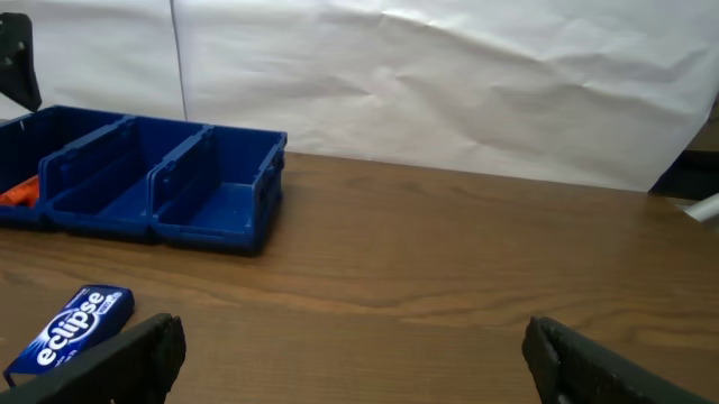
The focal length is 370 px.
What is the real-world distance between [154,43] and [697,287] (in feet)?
2.476

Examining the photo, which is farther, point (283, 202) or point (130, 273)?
point (283, 202)

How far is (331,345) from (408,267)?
5.11 inches

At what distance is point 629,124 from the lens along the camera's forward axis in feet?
1.875

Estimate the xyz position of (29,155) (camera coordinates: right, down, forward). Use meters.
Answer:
(-0.371, -0.057, 0.413)

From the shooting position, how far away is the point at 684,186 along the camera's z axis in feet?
2.095

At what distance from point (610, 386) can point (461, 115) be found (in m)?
0.538

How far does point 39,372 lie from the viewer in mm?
225

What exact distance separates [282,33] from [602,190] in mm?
577

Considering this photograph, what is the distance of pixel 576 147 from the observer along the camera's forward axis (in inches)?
23.43

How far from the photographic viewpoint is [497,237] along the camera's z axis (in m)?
0.460

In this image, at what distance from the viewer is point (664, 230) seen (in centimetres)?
52.7

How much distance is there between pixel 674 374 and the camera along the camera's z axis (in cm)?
30.6

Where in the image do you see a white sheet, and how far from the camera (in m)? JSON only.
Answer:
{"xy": [449, 80], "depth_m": 0.539}

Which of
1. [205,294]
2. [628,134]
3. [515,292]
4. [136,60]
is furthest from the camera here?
[628,134]

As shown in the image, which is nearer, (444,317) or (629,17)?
(444,317)

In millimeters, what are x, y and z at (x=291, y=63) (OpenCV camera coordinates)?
(-94, -204, 526)

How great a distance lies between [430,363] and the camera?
0.945ft
